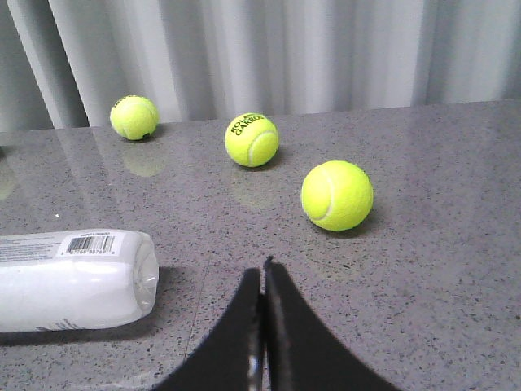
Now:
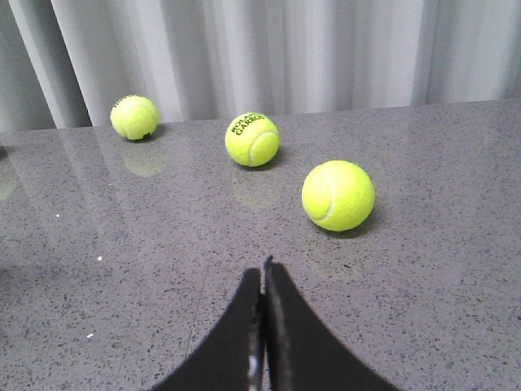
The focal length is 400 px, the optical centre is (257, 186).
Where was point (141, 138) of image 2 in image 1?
[140, 138]
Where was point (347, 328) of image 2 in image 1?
[346, 328]
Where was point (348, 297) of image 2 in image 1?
[347, 297]
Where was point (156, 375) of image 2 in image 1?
[156, 375]
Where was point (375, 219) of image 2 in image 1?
[374, 219]
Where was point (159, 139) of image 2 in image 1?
[159, 139]
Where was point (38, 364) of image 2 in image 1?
[38, 363]
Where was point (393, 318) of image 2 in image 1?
[392, 317]
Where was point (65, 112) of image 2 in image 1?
[64, 112]
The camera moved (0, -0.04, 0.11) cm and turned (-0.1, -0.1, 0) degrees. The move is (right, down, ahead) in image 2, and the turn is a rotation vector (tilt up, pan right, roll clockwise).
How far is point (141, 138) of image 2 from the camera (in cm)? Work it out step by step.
Match in image 1: (140, 138)
Lens distortion: small
With the camera's turn undone = (140, 138) rotated by (0.1, 0.1, 0) degrees = (141, 137)
Disparity in y = 137 - 138 = -1 px, too small to triangulate
Depth ≈ 60.9 cm
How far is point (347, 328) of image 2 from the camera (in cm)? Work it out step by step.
Match in image 1: (346, 328)
Lens distortion: small
With the camera's turn undone = (346, 328) rotated by (0.1, 0.1, 0) degrees = (347, 327)
Disparity in y = 327 - 328 = -1 px, too small to triangulate
Depth ≈ 29.3 cm
